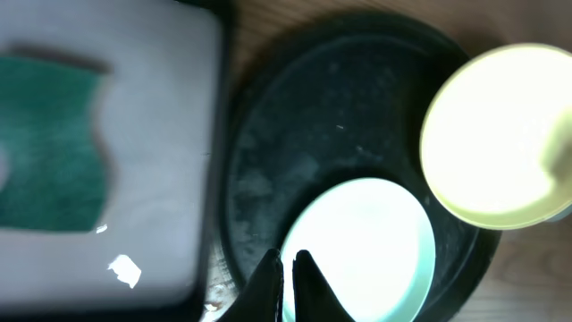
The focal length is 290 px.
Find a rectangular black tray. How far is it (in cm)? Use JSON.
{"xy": [161, 179], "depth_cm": 24.0}
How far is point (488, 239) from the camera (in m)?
0.377
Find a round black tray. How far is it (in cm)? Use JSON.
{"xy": [286, 134], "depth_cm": 27.5}
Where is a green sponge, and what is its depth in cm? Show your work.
Position in the image: (49, 142)
Endpoints: (53, 62), (53, 231)
Span in pixels = 231 - 62 = 169 px
Real span ≈ 11.1 cm
Distance from the camera = focal length · real span / span in pixels = 290 · 11.1 / 169 = 19.0 cm
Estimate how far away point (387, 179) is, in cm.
31.9
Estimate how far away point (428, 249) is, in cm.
33.3
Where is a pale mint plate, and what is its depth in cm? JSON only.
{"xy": [375, 241], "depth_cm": 31.8}
